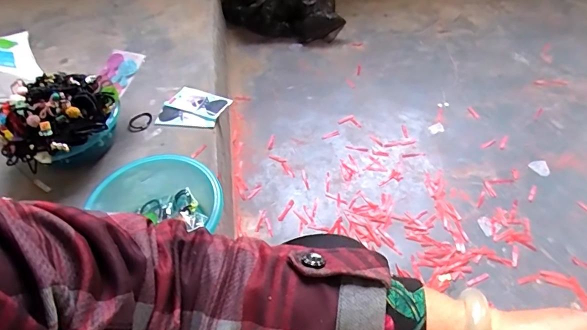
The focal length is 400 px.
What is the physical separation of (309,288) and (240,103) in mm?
1014

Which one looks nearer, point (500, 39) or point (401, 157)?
point (401, 157)

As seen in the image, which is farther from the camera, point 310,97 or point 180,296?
point 310,97

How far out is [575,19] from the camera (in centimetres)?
137.0

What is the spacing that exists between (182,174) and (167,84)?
1.035 feet

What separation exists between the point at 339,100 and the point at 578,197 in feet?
2.095

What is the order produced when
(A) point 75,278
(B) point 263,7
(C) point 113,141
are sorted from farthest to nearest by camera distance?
(B) point 263,7 → (C) point 113,141 → (A) point 75,278

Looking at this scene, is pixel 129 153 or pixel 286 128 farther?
pixel 286 128

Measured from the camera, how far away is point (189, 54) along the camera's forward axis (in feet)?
3.517

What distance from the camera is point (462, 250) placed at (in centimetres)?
85.2

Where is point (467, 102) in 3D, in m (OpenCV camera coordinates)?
(0.502, -0.181, 1.153)

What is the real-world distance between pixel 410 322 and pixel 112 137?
0.772 m

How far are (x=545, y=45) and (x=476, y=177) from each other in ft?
2.093

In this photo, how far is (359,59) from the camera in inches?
50.68

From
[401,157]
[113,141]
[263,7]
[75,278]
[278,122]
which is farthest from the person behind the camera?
[263,7]

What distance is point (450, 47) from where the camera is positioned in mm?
1333

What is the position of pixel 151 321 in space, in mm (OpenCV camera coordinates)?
(-90, 99, 253)

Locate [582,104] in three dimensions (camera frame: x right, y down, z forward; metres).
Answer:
(0.798, -0.168, 1.107)

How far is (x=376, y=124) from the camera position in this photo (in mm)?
1115

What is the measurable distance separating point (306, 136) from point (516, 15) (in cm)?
92.6

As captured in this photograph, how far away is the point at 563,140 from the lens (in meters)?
1.043

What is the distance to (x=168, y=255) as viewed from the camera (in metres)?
0.273

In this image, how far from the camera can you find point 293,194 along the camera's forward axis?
981 millimetres
